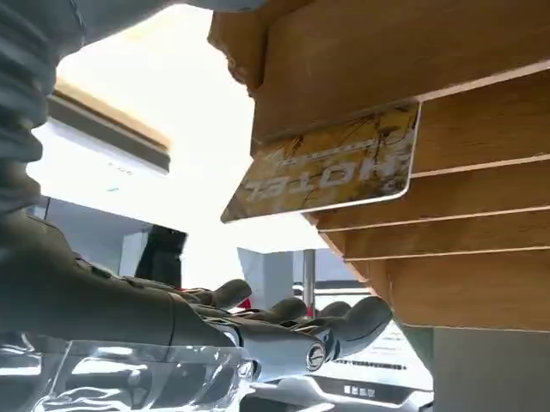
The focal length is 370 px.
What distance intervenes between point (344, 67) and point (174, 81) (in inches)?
6.10

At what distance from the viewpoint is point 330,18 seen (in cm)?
12.6

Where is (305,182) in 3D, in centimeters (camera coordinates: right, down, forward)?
(0.8, -0.6, 9.9)

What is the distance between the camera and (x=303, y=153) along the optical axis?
0.367ft

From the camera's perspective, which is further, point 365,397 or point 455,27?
point 365,397

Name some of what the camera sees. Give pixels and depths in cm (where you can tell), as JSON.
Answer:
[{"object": "brown wooden slotted box", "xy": [477, 95]}, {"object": "patterned hotel card", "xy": [327, 176], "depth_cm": 9.6}]

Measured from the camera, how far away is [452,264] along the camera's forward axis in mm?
195

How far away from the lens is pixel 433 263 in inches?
7.93

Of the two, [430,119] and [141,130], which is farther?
[141,130]

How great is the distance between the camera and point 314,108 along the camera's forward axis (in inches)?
4.65

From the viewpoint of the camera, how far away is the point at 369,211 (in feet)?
0.493

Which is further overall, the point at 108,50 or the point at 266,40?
the point at 108,50

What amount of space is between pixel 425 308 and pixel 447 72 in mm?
141

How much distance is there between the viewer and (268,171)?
0.376 ft

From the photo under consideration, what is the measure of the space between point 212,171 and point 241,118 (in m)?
0.113

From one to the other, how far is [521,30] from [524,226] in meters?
0.079

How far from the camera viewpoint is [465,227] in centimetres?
14.9

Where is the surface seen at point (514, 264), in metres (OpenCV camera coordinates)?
(0.119, 0.029, 0.178)
